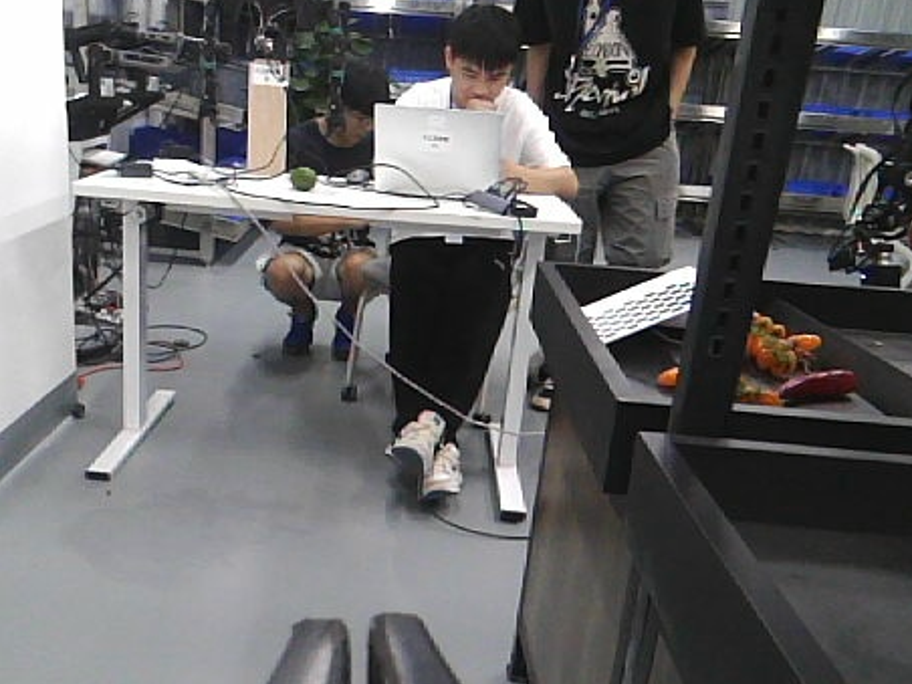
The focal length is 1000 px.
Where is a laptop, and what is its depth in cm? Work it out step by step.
Pixel: (436, 152)
Edge pixels: (376, 149), (499, 153)
Apparent span = sqrt((499 - 376)**2 + (153 - 149)**2) = 123 px
Actual span ~ 30.5 cm
Depth = focal length * actual span / apparent span = 1000 * 30.5 / 123 = 248.0 cm
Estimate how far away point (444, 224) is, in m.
2.402
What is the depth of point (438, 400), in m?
2.811
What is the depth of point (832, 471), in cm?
90.8
